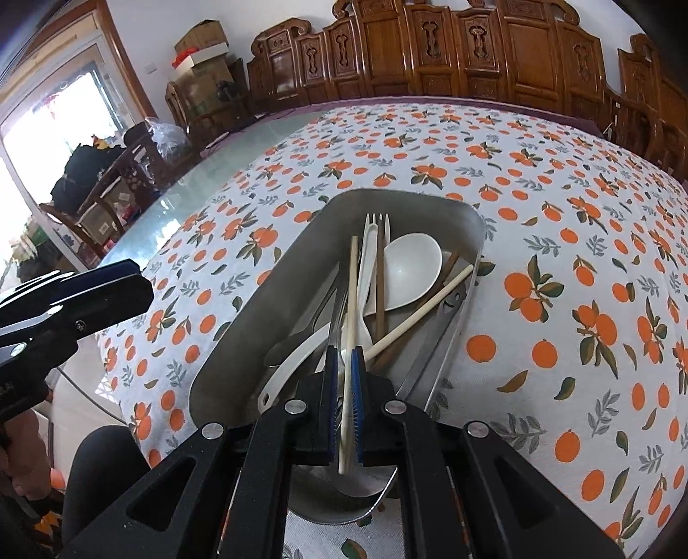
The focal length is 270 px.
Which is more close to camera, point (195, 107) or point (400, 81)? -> point (400, 81)
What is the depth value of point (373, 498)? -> 11.7 centimetres
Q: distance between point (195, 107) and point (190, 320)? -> 193.6 centimetres
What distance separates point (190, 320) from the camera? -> 24.9 centimetres
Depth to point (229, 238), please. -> 32.4 centimetres
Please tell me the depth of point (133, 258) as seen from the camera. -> 41.9 centimetres
